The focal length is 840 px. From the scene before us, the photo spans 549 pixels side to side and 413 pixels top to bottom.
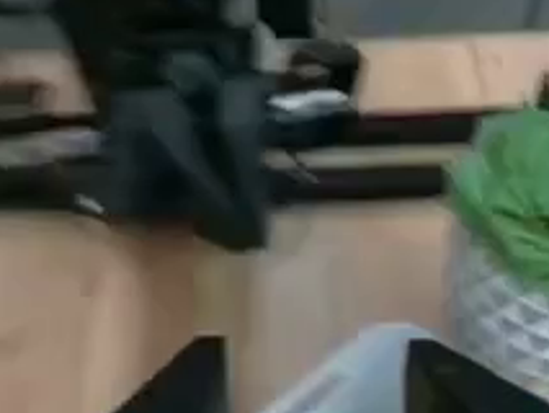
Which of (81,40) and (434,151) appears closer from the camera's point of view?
(81,40)

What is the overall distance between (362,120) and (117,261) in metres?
0.224

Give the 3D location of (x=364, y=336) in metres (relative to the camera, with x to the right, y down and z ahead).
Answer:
(0.048, 0.070, 0.450)

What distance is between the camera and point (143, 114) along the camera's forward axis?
1.264 ft

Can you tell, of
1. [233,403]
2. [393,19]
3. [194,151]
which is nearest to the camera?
[194,151]

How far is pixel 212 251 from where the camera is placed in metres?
0.595

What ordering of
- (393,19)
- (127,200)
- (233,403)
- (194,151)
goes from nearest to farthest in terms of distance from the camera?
(194,151) → (233,403) → (127,200) → (393,19)

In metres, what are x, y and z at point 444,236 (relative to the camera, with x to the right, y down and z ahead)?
(0.120, 0.021, 0.599)

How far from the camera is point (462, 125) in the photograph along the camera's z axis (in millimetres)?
666

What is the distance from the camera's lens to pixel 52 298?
57.1 cm

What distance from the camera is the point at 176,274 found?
581 millimetres

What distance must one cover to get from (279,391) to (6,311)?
7.75 inches

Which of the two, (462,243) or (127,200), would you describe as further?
(127,200)

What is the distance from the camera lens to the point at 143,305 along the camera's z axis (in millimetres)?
563

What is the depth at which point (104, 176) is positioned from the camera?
0.615 m

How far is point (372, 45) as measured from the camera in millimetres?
760

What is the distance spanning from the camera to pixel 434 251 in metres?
0.590

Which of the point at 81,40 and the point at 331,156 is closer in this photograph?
the point at 81,40

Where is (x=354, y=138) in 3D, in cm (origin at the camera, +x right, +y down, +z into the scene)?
(6.2, -5.3, 65.9)

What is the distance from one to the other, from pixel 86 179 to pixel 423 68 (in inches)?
12.28

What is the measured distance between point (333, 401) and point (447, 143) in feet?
0.903

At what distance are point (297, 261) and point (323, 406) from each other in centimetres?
15.6

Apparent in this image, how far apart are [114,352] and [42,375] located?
4.8 cm
